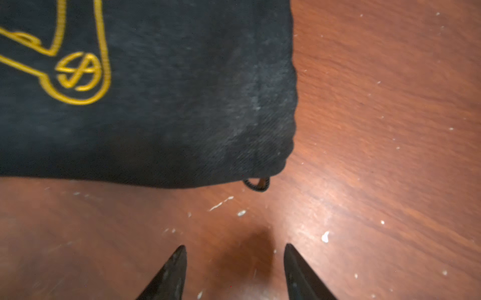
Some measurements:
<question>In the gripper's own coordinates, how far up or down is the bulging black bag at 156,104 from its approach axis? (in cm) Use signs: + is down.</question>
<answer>-6.6</answer>
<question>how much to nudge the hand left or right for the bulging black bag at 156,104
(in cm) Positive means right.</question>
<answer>-5.3</answer>
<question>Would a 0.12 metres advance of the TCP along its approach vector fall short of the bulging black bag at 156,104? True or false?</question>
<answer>false</answer>
